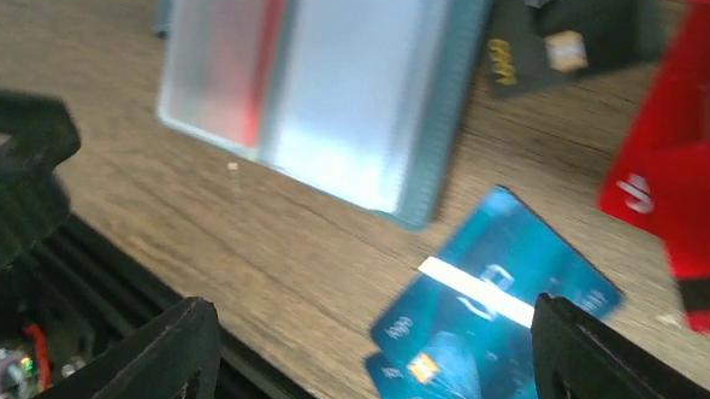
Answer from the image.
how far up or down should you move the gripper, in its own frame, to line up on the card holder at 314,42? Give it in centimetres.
It's 3.3 cm up.
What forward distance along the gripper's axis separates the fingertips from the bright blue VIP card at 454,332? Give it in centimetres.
6.0 cm forward.
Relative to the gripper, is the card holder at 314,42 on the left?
Yes
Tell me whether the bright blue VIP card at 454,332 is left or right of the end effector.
Right, I think.
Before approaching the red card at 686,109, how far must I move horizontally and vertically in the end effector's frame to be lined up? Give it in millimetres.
Move the gripper 90 mm right and 27 mm up.
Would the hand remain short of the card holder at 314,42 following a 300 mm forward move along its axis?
No
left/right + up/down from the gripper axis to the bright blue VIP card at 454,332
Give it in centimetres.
Go 3.0 cm right and 6.2 cm down.
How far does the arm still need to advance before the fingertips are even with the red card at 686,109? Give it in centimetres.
5.7 cm forward.
